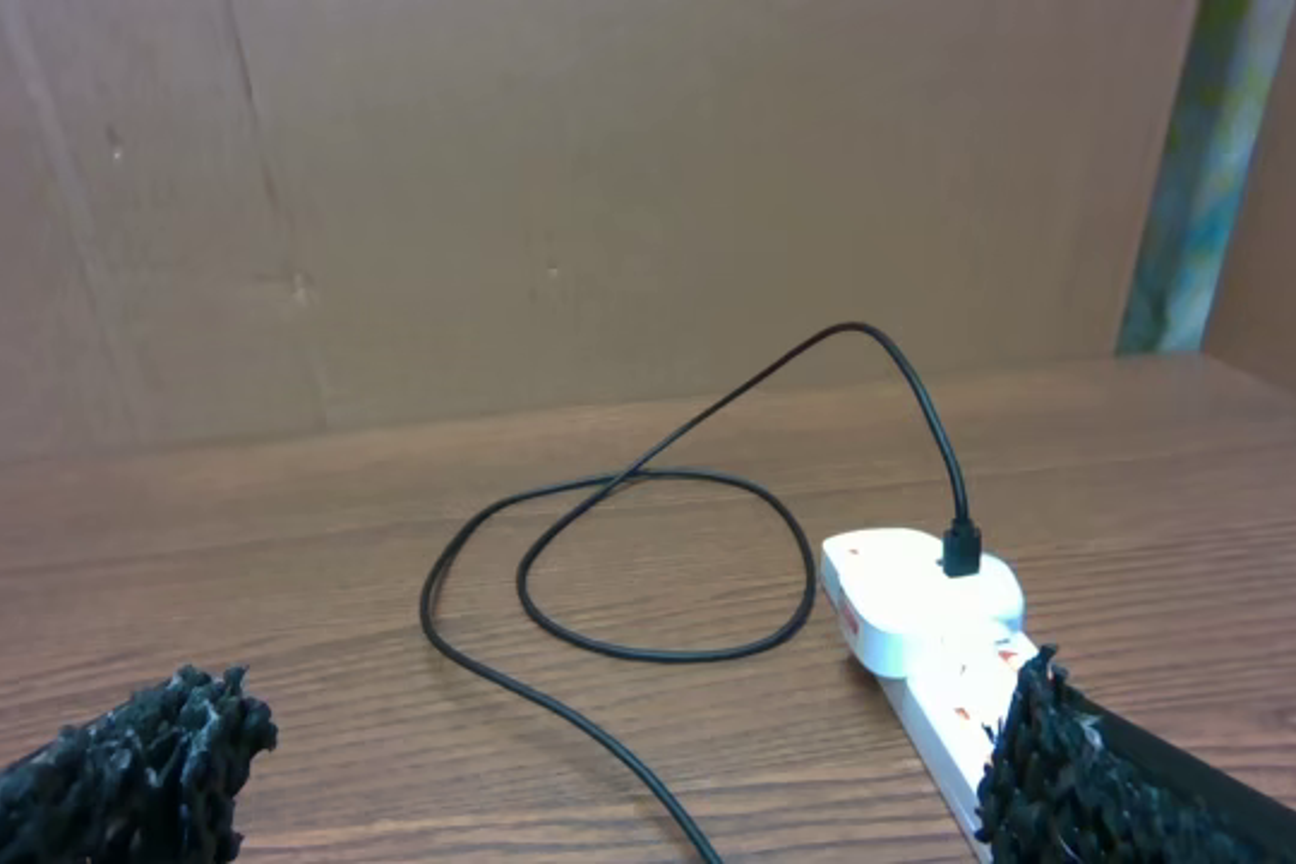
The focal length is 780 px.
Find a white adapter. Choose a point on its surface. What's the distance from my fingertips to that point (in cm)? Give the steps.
Where the fingertips would meet: at (624, 714), depth ≈ 9.5 cm
White adapter: at (930, 622), depth ≈ 30.1 cm
Ahead = object depth - fingertip depth = 30.1 - 9.5 = 20.6 cm
Right of the fingertips ≈ 11.8 cm
Down from the fingertips ≈ 4.1 cm
Distance = √(ahead² + right² + down²) = √(20.6² + 11.8² + 4.1²) = 24.1 cm
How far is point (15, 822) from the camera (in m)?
0.06
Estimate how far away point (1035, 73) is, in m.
0.57
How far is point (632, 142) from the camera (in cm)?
56.3
